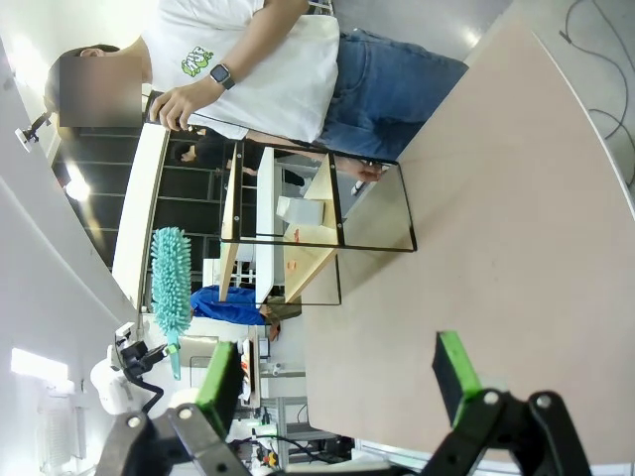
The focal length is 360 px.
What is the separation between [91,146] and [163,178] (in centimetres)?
155.4

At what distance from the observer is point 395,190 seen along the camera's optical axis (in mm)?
736

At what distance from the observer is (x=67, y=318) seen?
2.666m

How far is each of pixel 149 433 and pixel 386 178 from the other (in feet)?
2.439

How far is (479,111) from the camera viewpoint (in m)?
0.489

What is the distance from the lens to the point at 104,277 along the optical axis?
3.742m

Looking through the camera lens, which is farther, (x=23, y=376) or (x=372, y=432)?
(x=23, y=376)

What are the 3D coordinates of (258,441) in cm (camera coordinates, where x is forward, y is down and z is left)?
(225.9, 141.0, 42.9)

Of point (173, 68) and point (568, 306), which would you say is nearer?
point (568, 306)

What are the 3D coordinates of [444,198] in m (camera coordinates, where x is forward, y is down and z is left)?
(0.576, -0.079, -0.215)

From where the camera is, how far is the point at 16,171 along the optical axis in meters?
1.661

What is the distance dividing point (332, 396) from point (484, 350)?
651 mm

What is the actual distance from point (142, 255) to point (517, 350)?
5.691m

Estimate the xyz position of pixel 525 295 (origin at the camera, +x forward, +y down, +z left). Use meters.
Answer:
(0.397, 0.064, -0.263)

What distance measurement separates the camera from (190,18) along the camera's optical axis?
0.627 metres

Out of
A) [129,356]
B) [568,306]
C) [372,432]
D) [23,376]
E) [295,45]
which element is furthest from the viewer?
[23,376]

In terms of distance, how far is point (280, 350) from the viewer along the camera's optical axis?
429.4 cm

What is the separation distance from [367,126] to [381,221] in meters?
0.239

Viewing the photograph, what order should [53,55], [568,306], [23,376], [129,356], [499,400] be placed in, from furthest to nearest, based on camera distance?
[53,55] > [23,376] > [129,356] > [568,306] > [499,400]

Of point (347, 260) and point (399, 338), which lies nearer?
point (399, 338)

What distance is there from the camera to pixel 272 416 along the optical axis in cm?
236.6

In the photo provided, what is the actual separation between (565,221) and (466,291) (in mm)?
202

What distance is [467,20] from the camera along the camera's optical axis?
1.558 m
